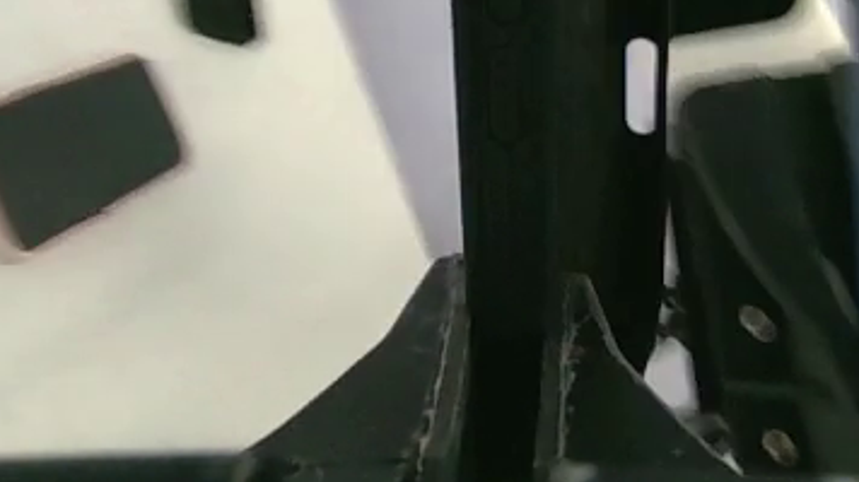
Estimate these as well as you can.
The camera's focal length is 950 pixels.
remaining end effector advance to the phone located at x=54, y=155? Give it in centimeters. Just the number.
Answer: 21.7
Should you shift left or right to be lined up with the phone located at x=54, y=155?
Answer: left
